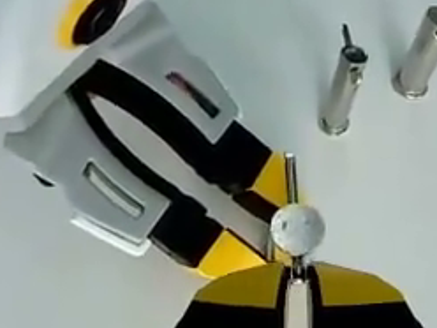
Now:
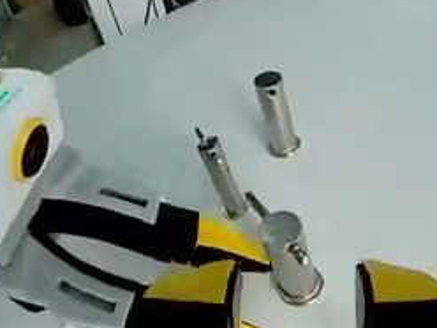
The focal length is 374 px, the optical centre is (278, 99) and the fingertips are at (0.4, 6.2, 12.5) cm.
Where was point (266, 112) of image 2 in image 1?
[417, 46]
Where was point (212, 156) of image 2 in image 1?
[351, 69]
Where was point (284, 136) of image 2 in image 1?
[420, 78]
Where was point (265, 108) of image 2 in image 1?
[419, 41]
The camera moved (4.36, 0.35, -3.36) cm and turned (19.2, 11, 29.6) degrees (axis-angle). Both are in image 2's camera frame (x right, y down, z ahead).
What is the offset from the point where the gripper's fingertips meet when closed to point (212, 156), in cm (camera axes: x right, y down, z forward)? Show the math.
Match in image 1: (351, 69)
Lens distortion: small
With the camera's turn undone = (351, 69) rotated by (-19.2, -11, -29.6) degrees = (289, 176)
Shift in x = 289 - 212 = 77 px
Pixels from centre = 289 - 278 = 11 px
Depth = (focal length * move right - pixels from centre * move ahead) / shift = (374 * 4.36 - 11 * (-3.36)) / 77 = (1630.64 - (-36.96)) / 77 = 1667.6 / 77 = 21.7 cm
Right of the camera = (x - centre x) * depth / focal length = (212 - 278) * 21.7 / 374 = -3.8 cm
Down from the camera = (y - centre y) * depth / focal length = (156 - 99) * 21.7 / 374 = 3.3 cm
Offset = (right, down, depth) - fingertips = (-3.8, 3.3, 21.7) - (0.4, 6.2, 12.5) = (-4.2, -2.9, 9.2) cm
Would closing now pinch that exact spot? no
